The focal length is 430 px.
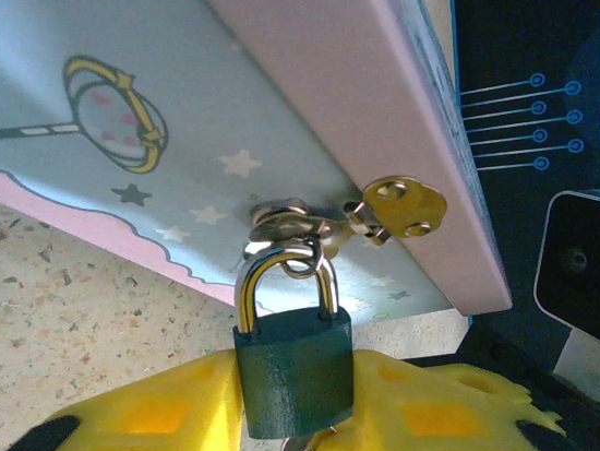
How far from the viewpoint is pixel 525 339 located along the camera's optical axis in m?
0.593

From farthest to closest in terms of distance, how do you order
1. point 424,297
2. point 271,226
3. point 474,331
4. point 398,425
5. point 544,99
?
point 544,99, point 474,331, point 424,297, point 271,226, point 398,425

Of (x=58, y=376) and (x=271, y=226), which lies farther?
(x=58, y=376)

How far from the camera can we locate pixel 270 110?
2.42 inches

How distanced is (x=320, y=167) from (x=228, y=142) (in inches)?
0.63

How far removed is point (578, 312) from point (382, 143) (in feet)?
0.363

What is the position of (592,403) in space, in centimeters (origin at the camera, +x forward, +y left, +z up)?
(13.0, -8.9, -5.4)

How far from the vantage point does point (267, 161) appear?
7.2 cm

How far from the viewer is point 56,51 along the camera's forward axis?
55 millimetres

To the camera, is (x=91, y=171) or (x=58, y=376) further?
(x=58, y=376)

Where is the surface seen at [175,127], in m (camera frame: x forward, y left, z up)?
(0.066, 0.020, 0.016)

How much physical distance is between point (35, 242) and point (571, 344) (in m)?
0.169

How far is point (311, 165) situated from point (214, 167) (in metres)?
0.017

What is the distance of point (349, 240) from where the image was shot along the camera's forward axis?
100 mm

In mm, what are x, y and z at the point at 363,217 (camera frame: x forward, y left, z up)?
(80, -12, 1)

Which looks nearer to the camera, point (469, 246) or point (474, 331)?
point (469, 246)

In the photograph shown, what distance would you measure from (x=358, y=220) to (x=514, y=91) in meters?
0.599

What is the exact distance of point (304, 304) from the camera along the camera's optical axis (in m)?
0.136

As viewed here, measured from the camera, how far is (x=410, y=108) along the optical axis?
58mm

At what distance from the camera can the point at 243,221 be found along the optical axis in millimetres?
92

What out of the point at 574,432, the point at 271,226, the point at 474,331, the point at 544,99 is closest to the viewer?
the point at 271,226

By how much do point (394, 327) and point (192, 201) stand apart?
28.2 cm

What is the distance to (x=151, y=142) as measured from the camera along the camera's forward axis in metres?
0.070
